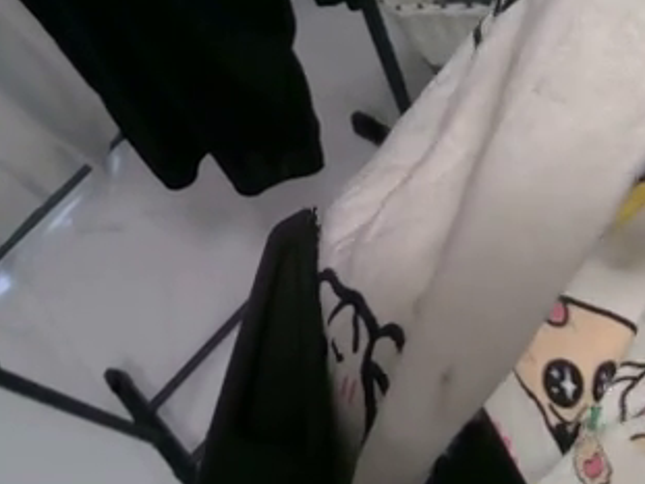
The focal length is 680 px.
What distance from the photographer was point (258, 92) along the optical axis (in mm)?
828

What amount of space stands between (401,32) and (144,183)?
80.1 cm

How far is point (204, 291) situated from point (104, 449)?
0.364 meters

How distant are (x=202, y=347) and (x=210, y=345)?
1.9cm

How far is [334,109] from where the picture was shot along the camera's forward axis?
1459 mm

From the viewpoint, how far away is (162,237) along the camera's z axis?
4.785 ft

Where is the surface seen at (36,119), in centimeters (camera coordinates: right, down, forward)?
(-63.9, -27.2, 145.1)

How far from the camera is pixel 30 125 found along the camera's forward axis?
147.1 centimetres

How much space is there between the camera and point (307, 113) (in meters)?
0.910

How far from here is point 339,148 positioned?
1415 millimetres

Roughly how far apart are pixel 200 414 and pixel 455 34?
791 millimetres

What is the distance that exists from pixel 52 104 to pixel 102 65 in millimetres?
753

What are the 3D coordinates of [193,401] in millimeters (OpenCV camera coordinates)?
(-245, 304, 1253)

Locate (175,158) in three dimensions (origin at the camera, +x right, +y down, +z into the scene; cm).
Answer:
(-21.3, -11.8, 95.5)

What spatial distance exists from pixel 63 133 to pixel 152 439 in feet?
2.449

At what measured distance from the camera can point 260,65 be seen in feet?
2.602

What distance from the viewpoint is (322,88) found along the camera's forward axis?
4.907 feet

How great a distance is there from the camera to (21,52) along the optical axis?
4.522 feet
